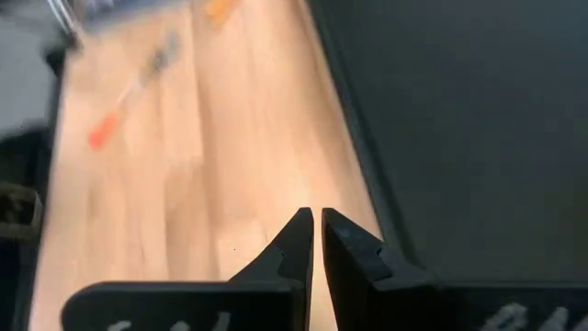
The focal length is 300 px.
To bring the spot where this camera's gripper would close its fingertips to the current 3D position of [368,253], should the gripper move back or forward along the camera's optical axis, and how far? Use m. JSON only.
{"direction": "back", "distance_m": 0.039}

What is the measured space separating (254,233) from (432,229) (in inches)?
5.79

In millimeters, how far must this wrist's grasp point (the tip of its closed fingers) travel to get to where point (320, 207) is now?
152

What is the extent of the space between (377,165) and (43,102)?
1.452 feet

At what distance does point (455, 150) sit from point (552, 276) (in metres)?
0.110

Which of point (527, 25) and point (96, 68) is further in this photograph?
point (96, 68)

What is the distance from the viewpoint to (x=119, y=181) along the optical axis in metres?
0.321

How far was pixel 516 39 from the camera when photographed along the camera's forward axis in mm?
272

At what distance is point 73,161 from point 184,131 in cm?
14.6

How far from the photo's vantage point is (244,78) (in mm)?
331

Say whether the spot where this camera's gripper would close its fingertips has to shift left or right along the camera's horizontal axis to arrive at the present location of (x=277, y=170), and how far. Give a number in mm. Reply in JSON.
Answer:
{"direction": "left", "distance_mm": 24}

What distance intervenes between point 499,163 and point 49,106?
1.718 feet

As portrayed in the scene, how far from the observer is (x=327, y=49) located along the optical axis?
30.6 centimetres

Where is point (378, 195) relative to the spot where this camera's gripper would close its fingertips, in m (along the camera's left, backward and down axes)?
(-0.059, -0.132, 0.004)

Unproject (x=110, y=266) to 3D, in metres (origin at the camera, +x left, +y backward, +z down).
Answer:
(0.176, -0.286, 0.096)

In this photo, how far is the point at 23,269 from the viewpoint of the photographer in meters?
0.308

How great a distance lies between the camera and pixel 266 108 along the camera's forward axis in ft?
1.013

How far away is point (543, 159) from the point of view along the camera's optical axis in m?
0.232

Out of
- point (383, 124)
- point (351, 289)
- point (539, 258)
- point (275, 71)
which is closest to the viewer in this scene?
point (351, 289)

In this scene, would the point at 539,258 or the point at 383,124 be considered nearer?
the point at 539,258

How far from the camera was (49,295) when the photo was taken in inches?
11.46

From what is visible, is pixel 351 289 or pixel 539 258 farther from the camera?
pixel 539 258

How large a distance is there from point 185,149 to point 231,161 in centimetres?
5.8

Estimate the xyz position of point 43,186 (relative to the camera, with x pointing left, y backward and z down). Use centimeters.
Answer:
(28.7, -34.0, 2.2)

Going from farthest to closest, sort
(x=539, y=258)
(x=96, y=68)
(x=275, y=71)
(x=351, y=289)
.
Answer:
(x=96, y=68) → (x=275, y=71) → (x=539, y=258) → (x=351, y=289)

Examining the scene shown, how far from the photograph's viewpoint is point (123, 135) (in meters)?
0.343

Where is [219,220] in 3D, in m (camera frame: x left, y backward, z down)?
(0.068, -0.277, 0.049)
